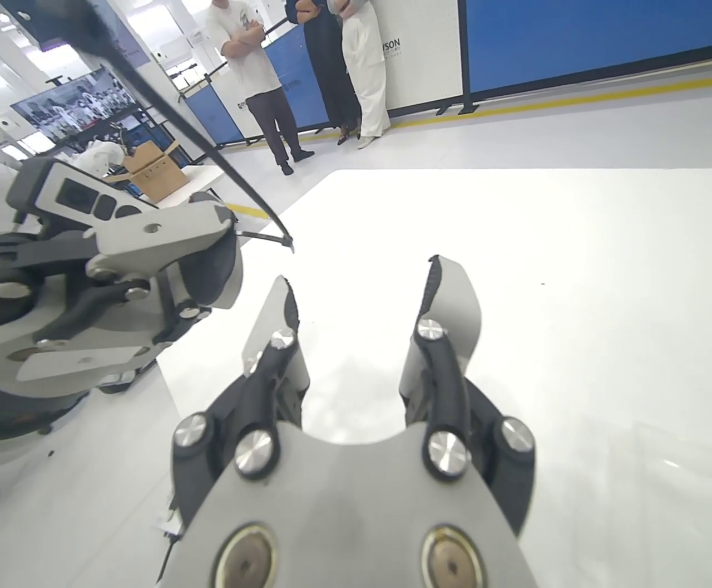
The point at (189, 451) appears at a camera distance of 2.4 inches.
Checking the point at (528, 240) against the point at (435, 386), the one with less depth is the point at (435, 386).
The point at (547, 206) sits 12.7 inches from the camera.
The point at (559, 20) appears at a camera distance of 60.4 inches.
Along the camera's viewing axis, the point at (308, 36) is 83.0 inches out.
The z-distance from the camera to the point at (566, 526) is 6.3 inches.
